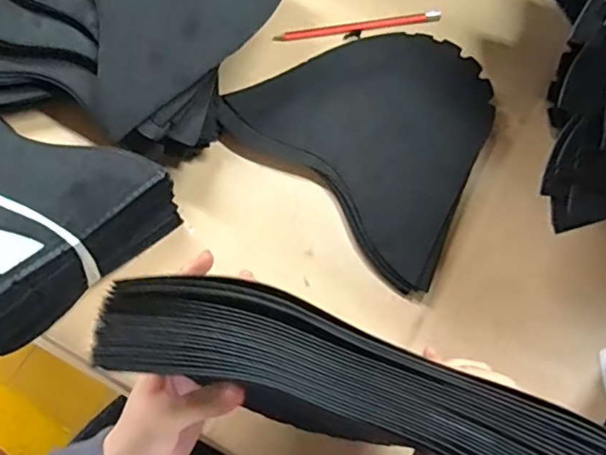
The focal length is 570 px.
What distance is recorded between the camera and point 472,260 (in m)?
0.540

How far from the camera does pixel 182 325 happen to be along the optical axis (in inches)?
11.10

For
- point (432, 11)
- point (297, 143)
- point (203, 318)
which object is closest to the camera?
point (203, 318)

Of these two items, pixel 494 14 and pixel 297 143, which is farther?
pixel 494 14

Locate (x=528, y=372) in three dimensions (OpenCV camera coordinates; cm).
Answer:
(19.1, 12.4, 50.3)

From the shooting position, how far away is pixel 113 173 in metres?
0.470

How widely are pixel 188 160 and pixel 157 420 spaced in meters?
0.285

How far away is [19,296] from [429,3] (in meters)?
0.508

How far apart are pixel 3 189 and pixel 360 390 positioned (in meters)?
0.343

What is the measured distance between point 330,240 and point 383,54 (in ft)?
0.643

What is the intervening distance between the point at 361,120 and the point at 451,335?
0.217m

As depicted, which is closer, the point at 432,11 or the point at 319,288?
the point at 319,288

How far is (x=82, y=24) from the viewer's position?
51.9 cm

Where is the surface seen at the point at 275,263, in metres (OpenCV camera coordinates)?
(-0.028, 0.034, 0.528)

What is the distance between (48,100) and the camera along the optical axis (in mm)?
540

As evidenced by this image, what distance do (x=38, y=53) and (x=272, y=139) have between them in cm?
24.0

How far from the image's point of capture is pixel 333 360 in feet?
0.979

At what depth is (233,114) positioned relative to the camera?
55.7 centimetres

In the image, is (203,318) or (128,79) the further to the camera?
(128,79)

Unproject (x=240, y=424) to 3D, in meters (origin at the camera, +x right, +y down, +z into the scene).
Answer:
(-0.055, 0.168, 0.476)

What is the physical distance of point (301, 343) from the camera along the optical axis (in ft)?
0.977

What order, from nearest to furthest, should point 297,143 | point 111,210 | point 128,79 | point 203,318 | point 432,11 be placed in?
point 203,318 → point 111,210 → point 128,79 → point 297,143 → point 432,11

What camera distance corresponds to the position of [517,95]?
23.36 inches
